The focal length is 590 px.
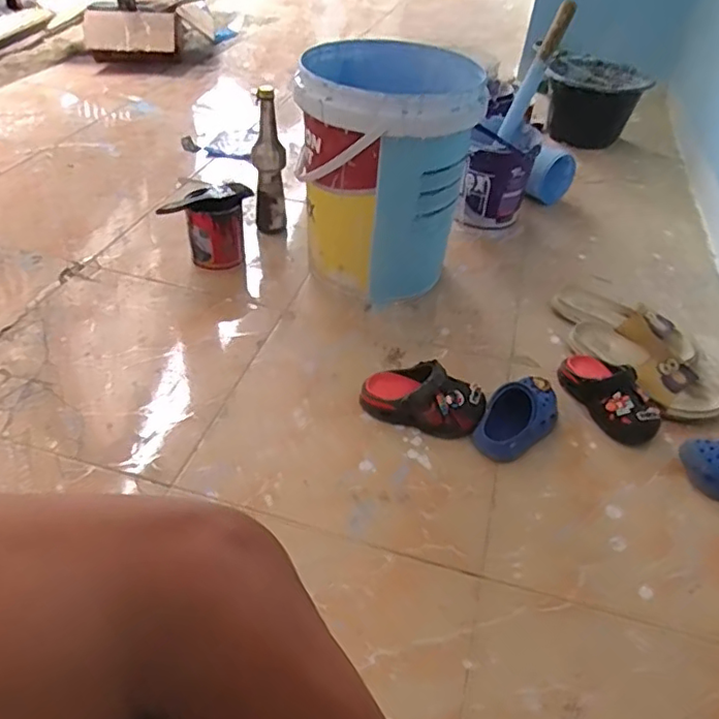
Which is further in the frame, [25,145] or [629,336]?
[25,145]

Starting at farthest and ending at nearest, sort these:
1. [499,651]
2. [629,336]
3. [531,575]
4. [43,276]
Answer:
[43,276] > [629,336] > [531,575] > [499,651]

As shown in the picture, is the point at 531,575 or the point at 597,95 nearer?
the point at 531,575

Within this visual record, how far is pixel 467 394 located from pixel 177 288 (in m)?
0.578

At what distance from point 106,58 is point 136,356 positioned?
1.414m

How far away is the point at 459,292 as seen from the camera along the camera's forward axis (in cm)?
113.8

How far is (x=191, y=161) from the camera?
153.5cm

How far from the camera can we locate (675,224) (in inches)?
53.91

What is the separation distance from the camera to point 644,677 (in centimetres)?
61.5

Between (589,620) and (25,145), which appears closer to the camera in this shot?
(589,620)

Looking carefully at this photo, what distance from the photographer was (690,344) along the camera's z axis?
979mm

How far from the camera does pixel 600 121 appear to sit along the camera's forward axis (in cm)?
166.4

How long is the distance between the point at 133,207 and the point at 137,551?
1.228m

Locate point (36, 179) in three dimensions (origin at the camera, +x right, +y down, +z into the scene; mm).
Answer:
(-758, -423, 1387)

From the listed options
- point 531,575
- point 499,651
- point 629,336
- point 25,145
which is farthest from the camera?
point 25,145

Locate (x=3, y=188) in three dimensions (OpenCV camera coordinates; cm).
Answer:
(-79.9, -38.4, 132.8)

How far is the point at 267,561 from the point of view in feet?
0.775

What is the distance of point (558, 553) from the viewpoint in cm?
72.4

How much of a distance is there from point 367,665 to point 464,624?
0.384 feet

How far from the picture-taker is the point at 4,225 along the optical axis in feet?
3.928

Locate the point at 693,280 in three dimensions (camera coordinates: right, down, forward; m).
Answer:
(0.675, -0.160, 1.194)

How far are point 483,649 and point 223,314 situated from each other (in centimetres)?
68.2

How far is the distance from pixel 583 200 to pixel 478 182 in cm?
38.3
